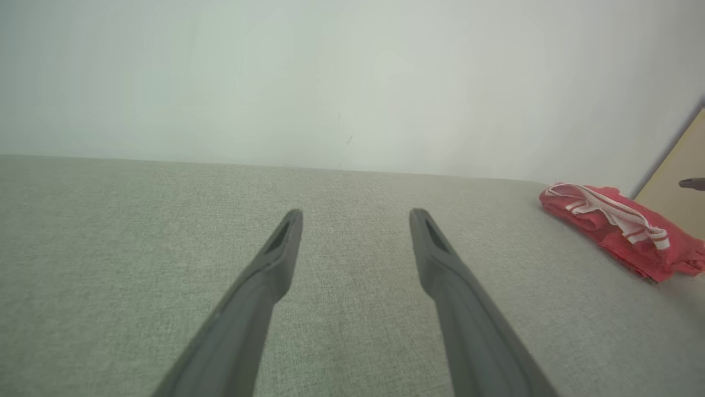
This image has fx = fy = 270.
[request] Which is farther away in this picture, the white wall located at (330, 82) or the spot at (407, 237)?
[reply] The white wall located at (330, 82)
[request] Which sits closer to the camera, the spot at (436, 336) or the spot at (354, 239), in this frame?
[reply] The spot at (436, 336)
[request] Would the spot at (643, 266) be farther from the viewpoint than the spot at (106, 310)?
[reply] Yes
[request] Identify the one closer to the camera: the spot at (345, 296) or the spot at (549, 264).
[reply] The spot at (345, 296)
[request] Roughly how far is the spot at (643, 266) from the white wall located at (330, 82) in the actual scene? Roughly is fine.
[reply] Approx. 20in
